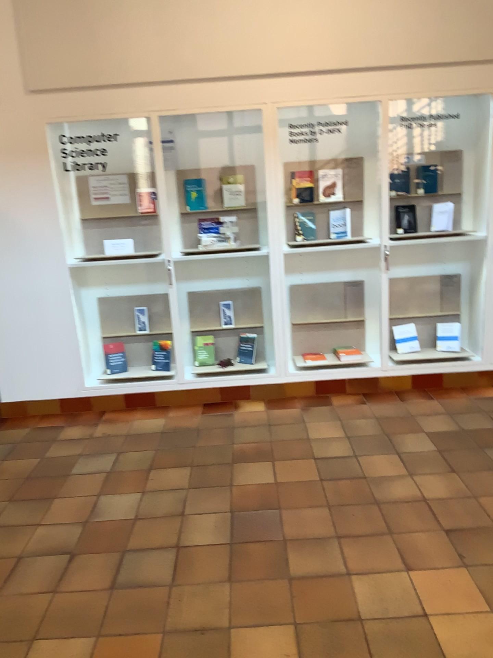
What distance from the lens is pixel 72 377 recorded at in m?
4.22

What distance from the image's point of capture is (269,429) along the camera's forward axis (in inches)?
147

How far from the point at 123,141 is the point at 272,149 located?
46.5 inches

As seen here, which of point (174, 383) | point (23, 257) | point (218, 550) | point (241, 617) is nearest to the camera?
point (241, 617)

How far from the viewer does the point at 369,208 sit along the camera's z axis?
4.29m

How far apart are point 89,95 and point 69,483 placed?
2.53 m

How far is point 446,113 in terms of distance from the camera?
4.15 m

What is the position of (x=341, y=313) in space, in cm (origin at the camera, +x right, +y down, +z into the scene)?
(79, -7, 449)

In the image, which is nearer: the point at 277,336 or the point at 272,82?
the point at 272,82

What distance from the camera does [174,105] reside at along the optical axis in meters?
3.72

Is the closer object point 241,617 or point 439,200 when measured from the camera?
point 241,617

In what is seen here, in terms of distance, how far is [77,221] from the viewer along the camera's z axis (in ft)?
14.0

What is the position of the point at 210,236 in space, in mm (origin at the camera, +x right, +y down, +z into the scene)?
(-262, -642, 4109)

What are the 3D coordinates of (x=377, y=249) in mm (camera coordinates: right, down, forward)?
(1061, -581, 4383)

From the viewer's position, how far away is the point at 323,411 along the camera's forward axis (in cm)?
396

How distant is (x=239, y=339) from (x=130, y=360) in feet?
2.98

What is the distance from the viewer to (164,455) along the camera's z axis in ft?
11.3

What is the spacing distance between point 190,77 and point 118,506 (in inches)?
108

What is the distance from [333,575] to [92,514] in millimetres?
1289

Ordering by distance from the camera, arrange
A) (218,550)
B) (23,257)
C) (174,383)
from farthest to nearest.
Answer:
(174,383)
(23,257)
(218,550)

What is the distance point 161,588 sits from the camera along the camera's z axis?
7.45 feet

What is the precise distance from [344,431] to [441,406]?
2.68 ft

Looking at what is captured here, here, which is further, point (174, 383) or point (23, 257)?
point (174, 383)
